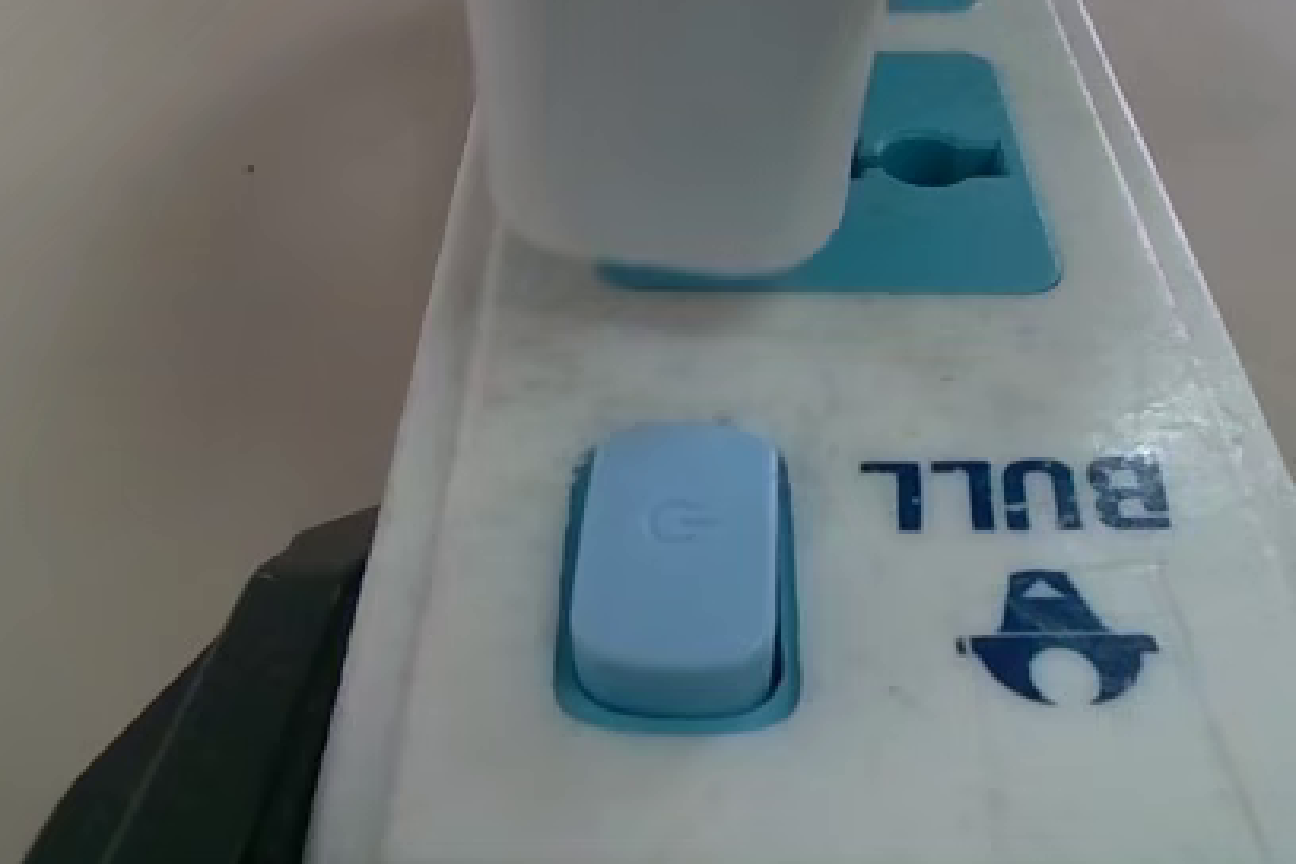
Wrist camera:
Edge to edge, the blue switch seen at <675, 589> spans 1.1 centimeters.
